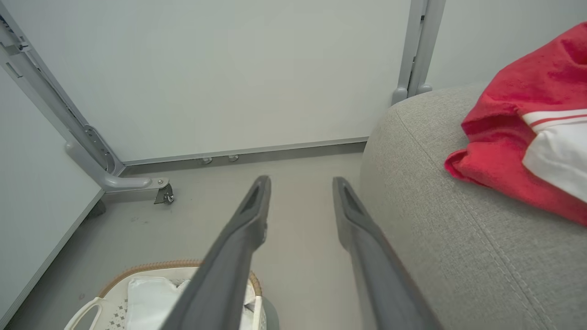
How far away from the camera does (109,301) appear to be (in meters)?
0.38

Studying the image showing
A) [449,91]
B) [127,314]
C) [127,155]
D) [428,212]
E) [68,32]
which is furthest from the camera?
[127,155]

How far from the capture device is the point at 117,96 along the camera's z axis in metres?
0.63

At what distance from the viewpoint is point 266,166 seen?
80.4cm

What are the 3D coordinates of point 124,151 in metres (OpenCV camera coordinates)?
(-0.583, -0.049, 0.763)

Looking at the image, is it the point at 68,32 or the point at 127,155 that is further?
the point at 127,155

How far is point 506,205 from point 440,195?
5.7 centimetres

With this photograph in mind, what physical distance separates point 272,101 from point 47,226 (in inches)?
25.65

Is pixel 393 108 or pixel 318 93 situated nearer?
pixel 393 108

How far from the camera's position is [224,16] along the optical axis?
511mm

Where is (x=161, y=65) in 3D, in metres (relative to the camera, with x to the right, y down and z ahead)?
(-0.346, -0.262, 0.580)

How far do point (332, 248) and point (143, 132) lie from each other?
67.3 centimetres

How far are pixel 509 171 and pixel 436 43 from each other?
0.51 meters

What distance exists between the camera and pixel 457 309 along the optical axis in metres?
0.20

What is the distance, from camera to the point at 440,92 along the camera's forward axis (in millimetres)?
362

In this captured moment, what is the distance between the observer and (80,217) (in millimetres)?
611

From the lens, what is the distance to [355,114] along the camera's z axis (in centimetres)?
68.1

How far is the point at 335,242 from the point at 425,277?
1.064 ft

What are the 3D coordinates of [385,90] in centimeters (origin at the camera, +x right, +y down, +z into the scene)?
(26.0, -21.3, 63.1)

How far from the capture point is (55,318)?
1.604ft

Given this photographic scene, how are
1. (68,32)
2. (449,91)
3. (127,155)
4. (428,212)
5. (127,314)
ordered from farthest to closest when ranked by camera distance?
(127,155), (68,32), (127,314), (449,91), (428,212)

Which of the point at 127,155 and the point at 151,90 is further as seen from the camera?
the point at 127,155

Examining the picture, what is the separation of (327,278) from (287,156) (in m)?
0.44
